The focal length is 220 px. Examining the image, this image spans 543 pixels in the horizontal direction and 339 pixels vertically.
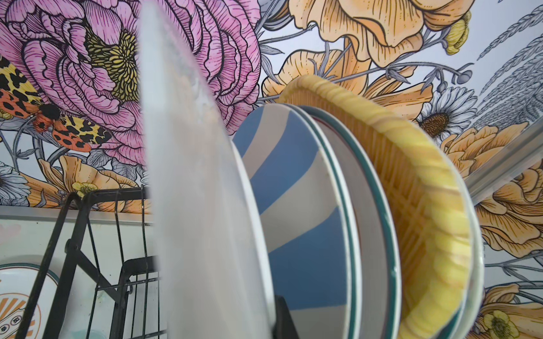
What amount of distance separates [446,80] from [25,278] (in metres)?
0.76

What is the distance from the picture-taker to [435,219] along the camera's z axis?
0.280 ft

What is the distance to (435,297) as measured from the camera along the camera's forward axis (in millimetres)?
85

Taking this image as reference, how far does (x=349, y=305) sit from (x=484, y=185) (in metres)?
0.62

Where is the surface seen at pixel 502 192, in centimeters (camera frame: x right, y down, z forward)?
(49.9, 4.9, 49.5)

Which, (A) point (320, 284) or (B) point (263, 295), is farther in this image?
(A) point (320, 284)

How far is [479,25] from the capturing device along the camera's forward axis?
1.048ft

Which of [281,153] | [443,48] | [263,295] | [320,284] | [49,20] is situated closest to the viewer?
[263,295]

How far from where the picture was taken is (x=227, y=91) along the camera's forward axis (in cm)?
33.4

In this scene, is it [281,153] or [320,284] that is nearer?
[320,284]

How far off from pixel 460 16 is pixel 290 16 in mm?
223

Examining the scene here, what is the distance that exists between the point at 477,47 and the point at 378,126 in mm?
361

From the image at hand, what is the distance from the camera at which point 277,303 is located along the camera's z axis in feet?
0.27

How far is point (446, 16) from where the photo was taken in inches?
12.12

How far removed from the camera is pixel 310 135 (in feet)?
0.37

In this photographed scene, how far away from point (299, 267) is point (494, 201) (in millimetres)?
621

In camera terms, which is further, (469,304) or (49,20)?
(49,20)

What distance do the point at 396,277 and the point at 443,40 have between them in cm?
36.3

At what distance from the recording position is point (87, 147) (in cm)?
36.5

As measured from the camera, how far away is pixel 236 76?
1.056ft

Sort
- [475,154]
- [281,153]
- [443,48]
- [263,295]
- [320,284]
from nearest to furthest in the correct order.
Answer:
[263,295], [320,284], [281,153], [443,48], [475,154]

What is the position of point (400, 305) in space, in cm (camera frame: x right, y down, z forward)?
(5.6, 5.5, 9.3)

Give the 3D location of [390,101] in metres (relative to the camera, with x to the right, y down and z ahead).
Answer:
(0.195, -0.104, 0.378)
